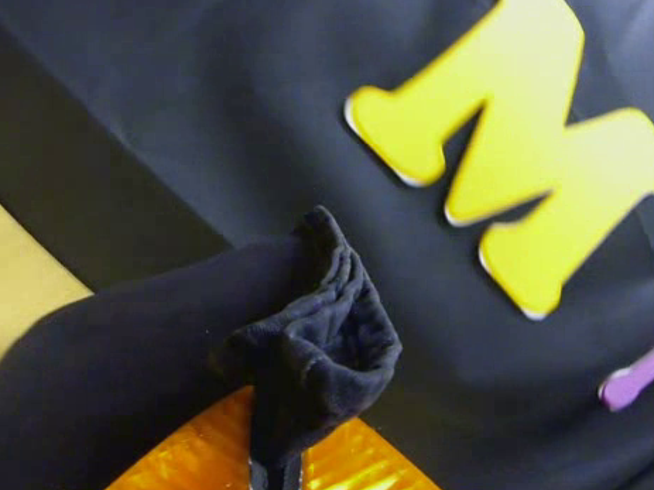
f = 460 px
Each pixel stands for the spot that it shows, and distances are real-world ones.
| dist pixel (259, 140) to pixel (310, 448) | 33.9 centimeters. |
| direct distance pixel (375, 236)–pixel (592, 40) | 36.7 centimeters. |
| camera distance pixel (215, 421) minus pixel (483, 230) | -34.6 centimeters. |
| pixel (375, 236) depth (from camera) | 44.3 centimeters. |
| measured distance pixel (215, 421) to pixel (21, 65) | 42.9 centimeters. |
